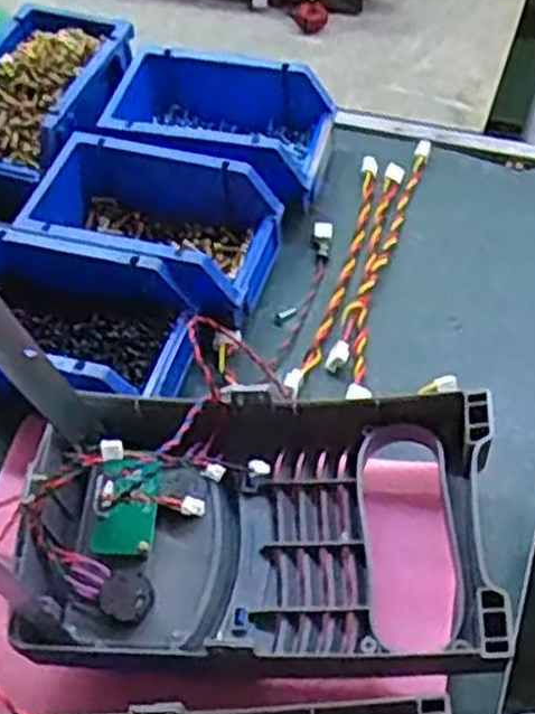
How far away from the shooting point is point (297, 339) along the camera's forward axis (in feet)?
2.041

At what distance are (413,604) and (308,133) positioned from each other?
386 millimetres

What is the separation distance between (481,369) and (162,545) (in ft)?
0.807

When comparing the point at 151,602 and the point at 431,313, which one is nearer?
the point at 151,602

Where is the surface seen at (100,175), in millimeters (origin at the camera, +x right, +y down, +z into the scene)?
(-120, -130, 661)

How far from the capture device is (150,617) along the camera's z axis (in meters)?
0.500

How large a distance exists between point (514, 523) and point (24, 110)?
1.548 ft

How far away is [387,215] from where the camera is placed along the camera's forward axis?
0.684 m

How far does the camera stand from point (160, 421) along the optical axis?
1.758 feet

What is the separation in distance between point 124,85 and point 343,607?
44.3 centimetres

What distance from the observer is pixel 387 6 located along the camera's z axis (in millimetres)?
838

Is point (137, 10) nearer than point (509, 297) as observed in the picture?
No

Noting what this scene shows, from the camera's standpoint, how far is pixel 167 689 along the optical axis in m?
0.481

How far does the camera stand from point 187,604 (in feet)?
1.651

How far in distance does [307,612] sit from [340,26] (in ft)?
1.868

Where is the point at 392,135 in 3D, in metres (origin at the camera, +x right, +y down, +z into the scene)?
(0.106, -0.185, 0.756)

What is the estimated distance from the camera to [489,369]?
605mm

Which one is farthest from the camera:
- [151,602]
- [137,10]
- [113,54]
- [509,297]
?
[137,10]

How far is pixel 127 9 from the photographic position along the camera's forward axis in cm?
86.6

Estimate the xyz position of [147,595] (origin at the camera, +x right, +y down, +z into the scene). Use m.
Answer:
(-0.066, 0.132, 0.491)

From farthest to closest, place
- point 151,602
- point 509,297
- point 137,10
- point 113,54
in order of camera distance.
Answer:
point 137,10 > point 113,54 > point 509,297 > point 151,602

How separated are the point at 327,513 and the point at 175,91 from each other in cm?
37.1
